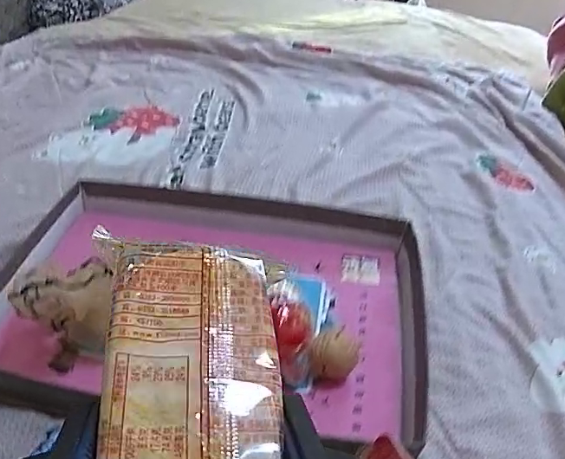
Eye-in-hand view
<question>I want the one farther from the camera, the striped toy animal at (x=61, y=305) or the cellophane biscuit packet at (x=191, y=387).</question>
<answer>The striped toy animal.</answer>
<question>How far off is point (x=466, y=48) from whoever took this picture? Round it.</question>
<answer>113 cm.</answer>
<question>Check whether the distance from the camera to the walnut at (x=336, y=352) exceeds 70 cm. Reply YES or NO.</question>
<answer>NO.</answer>
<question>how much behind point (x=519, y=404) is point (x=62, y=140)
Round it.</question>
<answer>26 cm.</answer>
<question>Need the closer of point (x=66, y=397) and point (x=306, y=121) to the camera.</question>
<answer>Point (x=66, y=397).</answer>
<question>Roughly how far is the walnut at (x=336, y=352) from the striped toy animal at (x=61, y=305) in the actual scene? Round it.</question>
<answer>17 cm.</answer>
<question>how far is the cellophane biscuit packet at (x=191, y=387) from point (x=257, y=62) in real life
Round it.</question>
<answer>78 cm.</answer>
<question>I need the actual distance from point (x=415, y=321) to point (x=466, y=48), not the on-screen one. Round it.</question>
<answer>96 cm.</answer>
